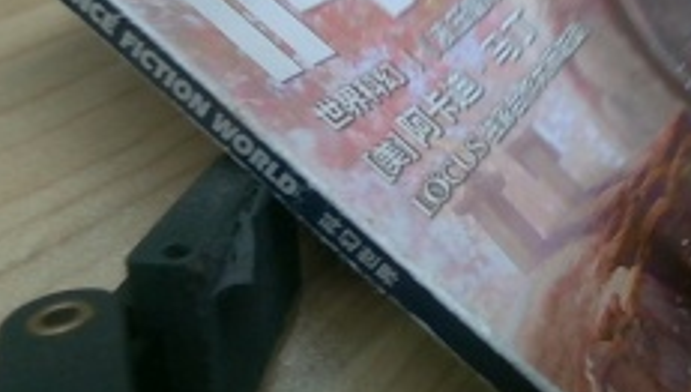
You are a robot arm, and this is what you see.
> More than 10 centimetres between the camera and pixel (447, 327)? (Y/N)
N
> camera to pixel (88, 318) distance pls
Approximately 6 centimetres
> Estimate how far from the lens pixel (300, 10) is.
Approximately 10 centimetres
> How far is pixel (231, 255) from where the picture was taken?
Approximately 7 centimetres
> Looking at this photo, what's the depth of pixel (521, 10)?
Approximately 12 centimetres
